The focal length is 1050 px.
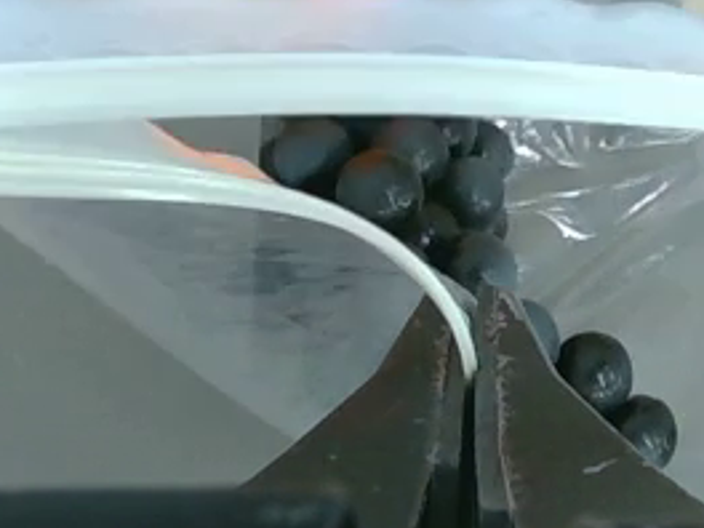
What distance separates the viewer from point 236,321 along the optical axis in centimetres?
26.5

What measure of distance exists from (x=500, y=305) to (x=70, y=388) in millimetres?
148

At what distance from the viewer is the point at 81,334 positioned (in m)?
0.258

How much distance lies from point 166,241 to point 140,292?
1.4cm

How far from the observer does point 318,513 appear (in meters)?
0.039

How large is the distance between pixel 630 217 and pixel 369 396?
0.208 m

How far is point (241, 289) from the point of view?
26.3cm

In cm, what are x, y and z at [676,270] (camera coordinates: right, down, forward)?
(9.5, 0.2, 30.0)

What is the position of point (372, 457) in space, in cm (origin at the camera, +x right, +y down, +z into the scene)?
(0.2, 1.6, 8.9)

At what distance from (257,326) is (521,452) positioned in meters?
0.180

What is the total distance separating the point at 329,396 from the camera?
0.269 metres

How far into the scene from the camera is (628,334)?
29.5 centimetres

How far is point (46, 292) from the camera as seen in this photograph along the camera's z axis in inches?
10.11

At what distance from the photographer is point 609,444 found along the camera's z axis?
0.090m

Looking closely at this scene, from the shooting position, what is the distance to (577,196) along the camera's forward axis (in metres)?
0.290

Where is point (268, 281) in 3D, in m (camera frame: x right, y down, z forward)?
(-0.020, 0.004, 0.261)
